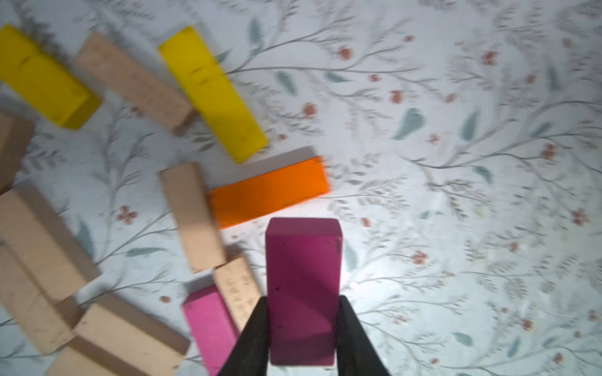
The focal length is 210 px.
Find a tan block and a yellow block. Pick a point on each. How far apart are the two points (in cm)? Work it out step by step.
Tan block: pixel (180, 178), depth ≈ 14.9 cm
Yellow block: pixel (205, 84), depth ≈ 14.7 cm
Difference across the image ≈ 6.4 cm
Depth difference = 14.9 - 14.7 = 0.2 cm
Total distance = √(difference across the image² + depth difference²) = √(6.4² + 0.2²) = 6.4 cm
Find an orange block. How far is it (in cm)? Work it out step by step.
Location: (254, 197)
Edges: (212, 211), (325, 175)
Size in the image = √((325 - 212)² + (211 - 175)²) = 119 px
Real size ≈ 8.7 cm
Depth = focal length × real size / size in the image = 210 × 8.7 / 119 = 15.4 cm
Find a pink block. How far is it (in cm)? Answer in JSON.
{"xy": [205, 311], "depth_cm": 15.8}
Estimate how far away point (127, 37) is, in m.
0.152
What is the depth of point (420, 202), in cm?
19.0
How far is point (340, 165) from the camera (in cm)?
17.8
